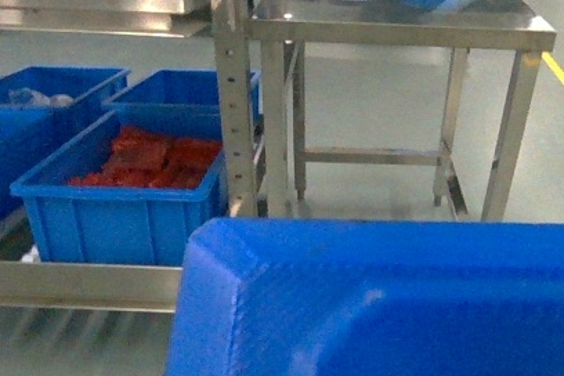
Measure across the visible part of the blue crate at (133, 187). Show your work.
Real span ≈ 37.5 cm
Edge pixels: (14, 184), (225, 191)
Span in the image = √((225 - 14)² + (191 - 184)²) = 211 px
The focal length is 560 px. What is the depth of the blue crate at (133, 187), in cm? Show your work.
Depth = focal length · real span / span in the image = 560 · 37.5 / 211 = 99.5 cm
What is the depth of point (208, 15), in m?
0.907
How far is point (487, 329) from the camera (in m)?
0.062
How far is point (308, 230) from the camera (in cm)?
8.0
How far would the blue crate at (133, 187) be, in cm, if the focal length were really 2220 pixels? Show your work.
Depth = focal length · real span / span in the image = 2220 · 37.5 / 211 = 394.5 cm
